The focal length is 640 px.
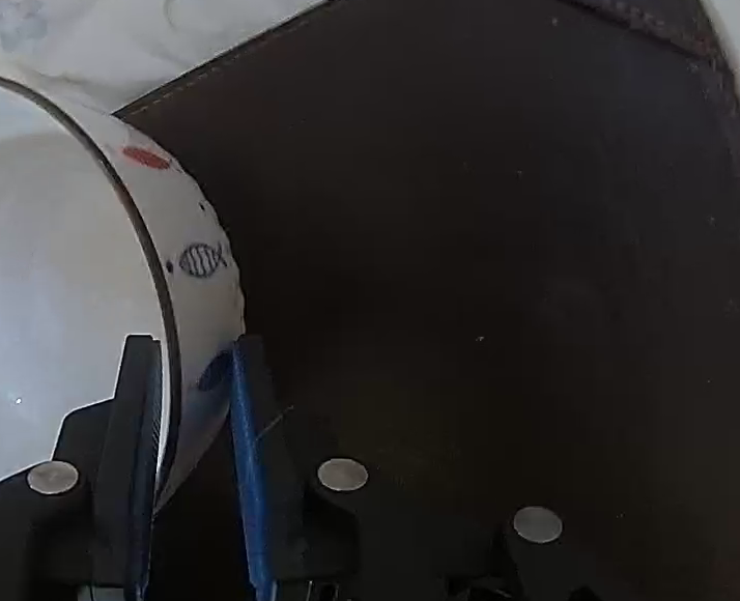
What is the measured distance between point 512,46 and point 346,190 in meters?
0.05

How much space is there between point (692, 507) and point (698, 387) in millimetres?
31

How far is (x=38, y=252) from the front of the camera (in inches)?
5.69

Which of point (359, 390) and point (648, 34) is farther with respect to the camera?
point (359, 390)

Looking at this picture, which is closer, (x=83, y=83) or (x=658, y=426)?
(x=658, y=426)

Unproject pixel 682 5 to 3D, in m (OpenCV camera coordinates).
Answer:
(0.073, -0.058, 0.118)

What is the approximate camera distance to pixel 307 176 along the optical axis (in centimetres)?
15.0

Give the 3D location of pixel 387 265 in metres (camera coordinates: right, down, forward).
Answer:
(0.004, -0.008, 0.149)

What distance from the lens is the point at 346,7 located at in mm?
139

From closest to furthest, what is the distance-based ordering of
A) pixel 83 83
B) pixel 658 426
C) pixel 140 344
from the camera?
pixel 140 344, pixel 658 426, pixel 83 83

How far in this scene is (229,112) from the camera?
0.15 meters

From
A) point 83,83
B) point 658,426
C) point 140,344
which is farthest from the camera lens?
point 83,83

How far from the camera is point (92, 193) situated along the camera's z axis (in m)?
0.14

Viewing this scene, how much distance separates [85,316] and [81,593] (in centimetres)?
9.5

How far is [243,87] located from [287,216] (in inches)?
1.34

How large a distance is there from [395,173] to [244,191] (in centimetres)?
3.9

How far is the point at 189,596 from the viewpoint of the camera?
184mm

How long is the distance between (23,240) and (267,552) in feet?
0.37

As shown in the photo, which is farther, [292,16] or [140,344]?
[292,16]

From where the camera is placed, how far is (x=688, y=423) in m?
0.14

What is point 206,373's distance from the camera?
0.11m

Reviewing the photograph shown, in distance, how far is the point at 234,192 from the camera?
0.509ft

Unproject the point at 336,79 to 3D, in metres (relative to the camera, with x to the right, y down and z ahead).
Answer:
(-0.007, -0.051, 0.143)
